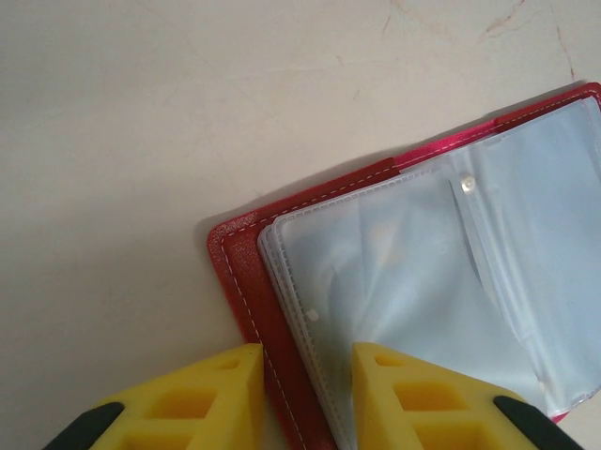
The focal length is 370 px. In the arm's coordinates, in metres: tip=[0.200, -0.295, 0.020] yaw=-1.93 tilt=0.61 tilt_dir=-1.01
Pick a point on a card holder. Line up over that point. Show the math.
Card holder: pixel (247, 282)
Going straight down, the gripper lands at: (297, 354)
Error right in the picture: about -0.013 m
Error up in the picture: about 0.021 m
Picture right, in the arm's axes = (cos(yaw), sin(yaw)) = (cos(-1.93), sin(-1.93)) = (-0.352, -0.936)
Picture up, in the arm's axes = (-sin(yaw), cos(yaw)) = (0.936, -0.352)
Move = error right * picture right + error up * picture up = -0.013 * (-0.352, -0.936) + 0.021 * (0.936, -0.352) = (0.024, 0.005) m
New position = tip + move = (0.200, -0.295) + (0.024, 0.005) = (0.224, -0.290) m
Length of the move = sqrt(0.024^2 + 0.005^2) = 0.025 m
Lined up already (within 0.02 m)? 0.025 >= 0.02, so no
